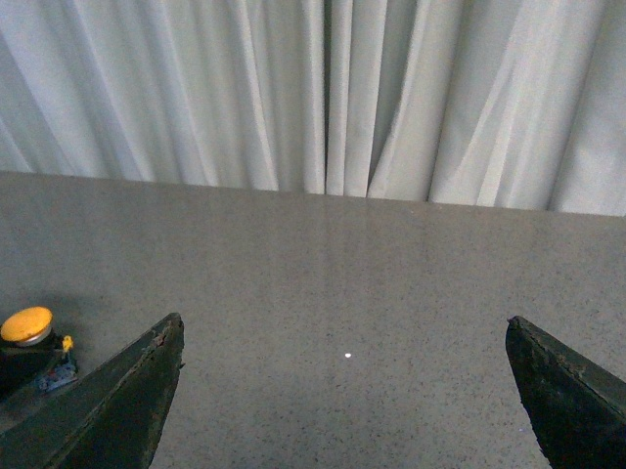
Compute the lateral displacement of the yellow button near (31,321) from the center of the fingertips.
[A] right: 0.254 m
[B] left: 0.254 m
[B]
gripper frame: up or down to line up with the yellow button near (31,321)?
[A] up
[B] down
[B]
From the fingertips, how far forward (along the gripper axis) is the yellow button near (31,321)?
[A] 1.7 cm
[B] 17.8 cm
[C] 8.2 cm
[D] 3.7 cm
[B]
